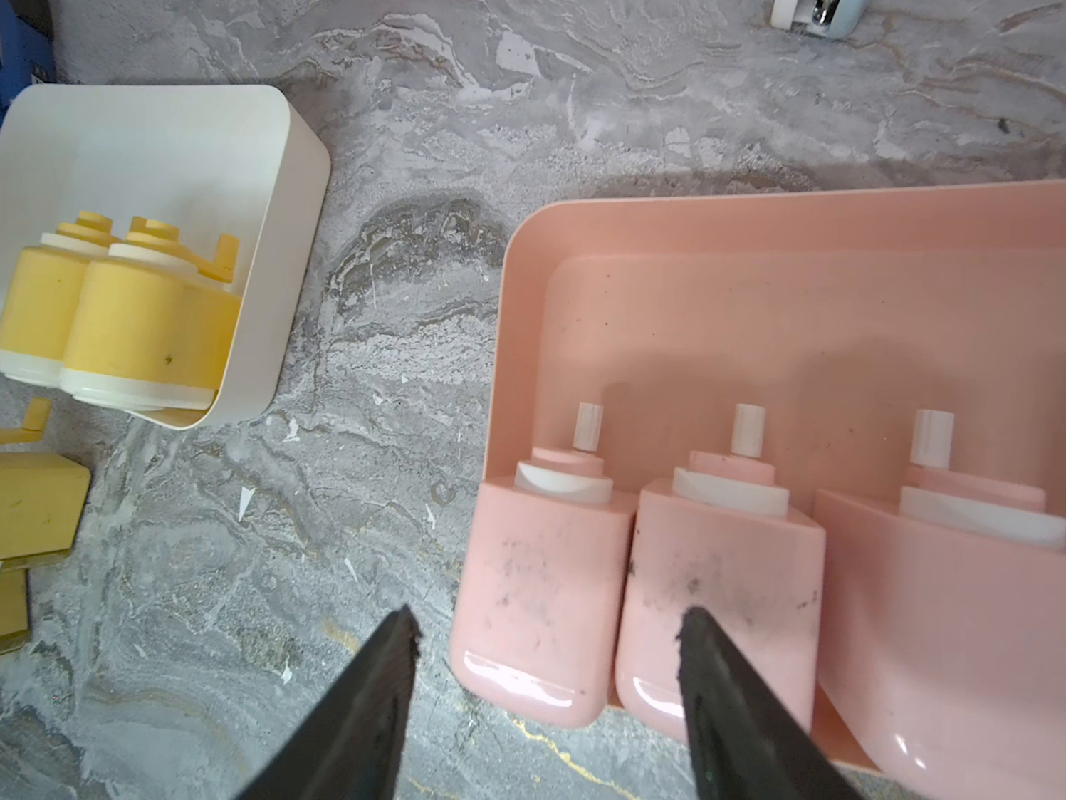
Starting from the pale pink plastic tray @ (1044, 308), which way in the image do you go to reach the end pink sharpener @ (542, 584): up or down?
Down
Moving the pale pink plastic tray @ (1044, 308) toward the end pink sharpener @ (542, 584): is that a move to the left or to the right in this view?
Left
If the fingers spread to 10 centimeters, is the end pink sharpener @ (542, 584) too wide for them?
No
